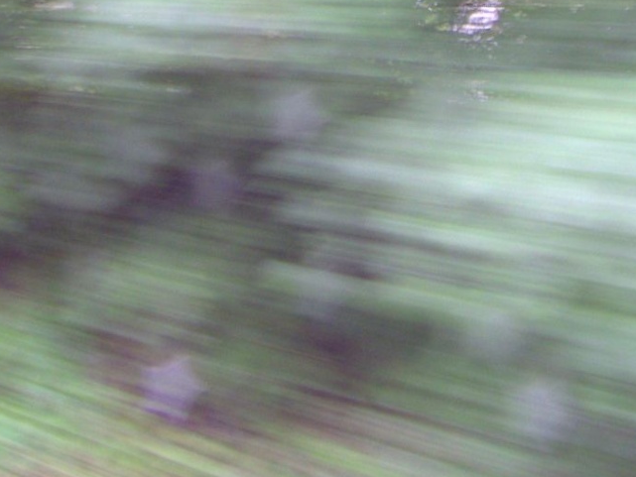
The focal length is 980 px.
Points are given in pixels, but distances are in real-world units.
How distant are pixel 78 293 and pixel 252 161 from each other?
1089 mm

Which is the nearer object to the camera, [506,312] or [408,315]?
[506,312]

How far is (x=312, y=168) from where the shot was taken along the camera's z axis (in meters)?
4.02

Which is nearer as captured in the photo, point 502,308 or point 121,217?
point 502,308

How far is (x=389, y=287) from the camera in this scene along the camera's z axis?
14.2 feet

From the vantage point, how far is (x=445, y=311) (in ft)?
12.0

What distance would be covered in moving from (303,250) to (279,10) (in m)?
1.85

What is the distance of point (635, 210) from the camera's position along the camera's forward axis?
1769 millimetres

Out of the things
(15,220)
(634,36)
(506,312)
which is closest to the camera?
(634,36)

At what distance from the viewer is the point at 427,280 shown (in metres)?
4.37

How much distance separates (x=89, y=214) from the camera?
16.4ft

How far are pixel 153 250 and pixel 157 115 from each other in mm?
699

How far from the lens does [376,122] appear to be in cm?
313

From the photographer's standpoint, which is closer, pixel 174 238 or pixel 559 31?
pixel 559 31

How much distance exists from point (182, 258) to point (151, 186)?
193 cm

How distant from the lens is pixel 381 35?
10.6ft

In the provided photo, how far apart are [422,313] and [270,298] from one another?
24.3 inches

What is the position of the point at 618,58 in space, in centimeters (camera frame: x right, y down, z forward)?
(83, -48, 266)

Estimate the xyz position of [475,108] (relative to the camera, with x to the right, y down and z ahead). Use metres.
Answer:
(0.56, -0.44, 3.43)

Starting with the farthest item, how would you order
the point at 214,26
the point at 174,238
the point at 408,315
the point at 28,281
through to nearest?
the point at 28,281
the point at 174,238
the point at 408,315
the point at 214,26

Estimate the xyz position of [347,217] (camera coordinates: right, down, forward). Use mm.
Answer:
(125, -85, 3987)

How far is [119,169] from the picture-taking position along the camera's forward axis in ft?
14.9

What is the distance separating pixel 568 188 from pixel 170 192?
395cm
